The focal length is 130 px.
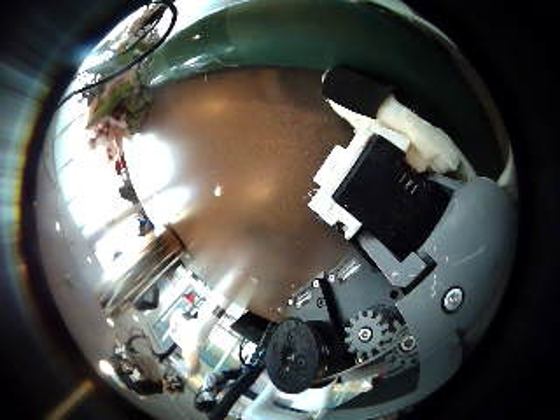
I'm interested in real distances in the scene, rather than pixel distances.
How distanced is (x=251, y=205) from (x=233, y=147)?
0.046 meters

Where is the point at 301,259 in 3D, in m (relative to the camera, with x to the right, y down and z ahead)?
(0.023, 0.047, 0.112)

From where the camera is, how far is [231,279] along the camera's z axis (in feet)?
0.801

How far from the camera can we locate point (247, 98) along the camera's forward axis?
6.2 centimetres

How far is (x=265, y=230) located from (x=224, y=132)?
0.083 metres

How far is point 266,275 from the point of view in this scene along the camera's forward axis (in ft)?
0.524

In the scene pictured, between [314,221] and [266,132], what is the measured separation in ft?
0.206

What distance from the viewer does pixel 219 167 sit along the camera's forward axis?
99 mm

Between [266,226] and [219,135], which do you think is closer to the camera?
[219,135]

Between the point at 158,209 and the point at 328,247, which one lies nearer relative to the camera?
the point at 328,247

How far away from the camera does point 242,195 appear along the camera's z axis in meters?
0.103

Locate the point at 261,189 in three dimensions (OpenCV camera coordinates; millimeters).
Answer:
(-10, -12, 92)

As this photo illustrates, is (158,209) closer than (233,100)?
No

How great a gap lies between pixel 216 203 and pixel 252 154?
0.071 m

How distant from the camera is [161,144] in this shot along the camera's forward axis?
124 millimetres

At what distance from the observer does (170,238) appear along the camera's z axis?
0.872 feet

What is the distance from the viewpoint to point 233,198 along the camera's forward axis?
110 mm

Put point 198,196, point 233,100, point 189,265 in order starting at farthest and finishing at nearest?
point 189,265 → point 198,196 → point 233,100

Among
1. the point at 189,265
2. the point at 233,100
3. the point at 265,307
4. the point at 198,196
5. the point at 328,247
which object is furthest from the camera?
the point at 189,265

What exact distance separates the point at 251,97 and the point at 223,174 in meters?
0.061

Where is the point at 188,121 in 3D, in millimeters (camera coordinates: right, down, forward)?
(-76, -74, 89)

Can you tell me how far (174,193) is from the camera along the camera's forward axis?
0.168 m

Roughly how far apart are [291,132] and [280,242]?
0.085 meters
